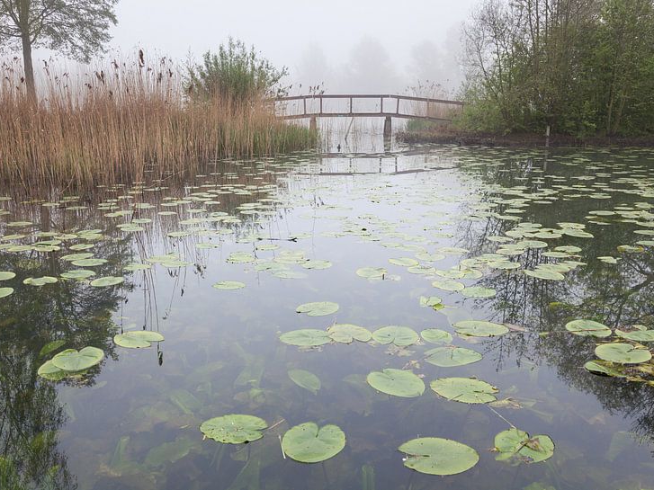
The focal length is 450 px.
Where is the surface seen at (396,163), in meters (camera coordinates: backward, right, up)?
(-7.07, 1.09, 1.29)

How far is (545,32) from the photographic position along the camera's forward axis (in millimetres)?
8707

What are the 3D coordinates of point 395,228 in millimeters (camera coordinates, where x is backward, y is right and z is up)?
(-2845, 432, 103)

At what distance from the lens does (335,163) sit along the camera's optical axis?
276 inches

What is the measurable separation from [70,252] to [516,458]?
87.9 inches

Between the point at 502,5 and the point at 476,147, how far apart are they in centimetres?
284

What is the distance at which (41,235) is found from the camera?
2.59 metres

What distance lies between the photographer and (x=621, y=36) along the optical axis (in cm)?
832

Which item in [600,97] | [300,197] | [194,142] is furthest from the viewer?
[600,97]

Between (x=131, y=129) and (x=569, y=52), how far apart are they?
798 centimetres

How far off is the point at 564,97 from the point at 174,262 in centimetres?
905

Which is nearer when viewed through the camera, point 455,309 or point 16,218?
point 455,309

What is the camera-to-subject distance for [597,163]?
628 cm

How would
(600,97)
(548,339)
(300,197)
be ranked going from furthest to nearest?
1. (600,97)
2. (300,197)
3. (548,339)

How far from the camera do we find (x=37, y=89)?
460 centimetres

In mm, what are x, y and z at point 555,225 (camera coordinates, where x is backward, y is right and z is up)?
(-2888, 1455, 126)

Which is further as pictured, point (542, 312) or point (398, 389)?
point (542, 312)

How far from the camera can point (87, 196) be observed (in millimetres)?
3875

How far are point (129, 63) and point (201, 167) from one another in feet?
4.96

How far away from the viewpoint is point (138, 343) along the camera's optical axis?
138cm

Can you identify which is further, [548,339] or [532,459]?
[548,339]

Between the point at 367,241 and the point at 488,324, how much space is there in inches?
45.0

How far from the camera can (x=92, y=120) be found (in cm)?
449
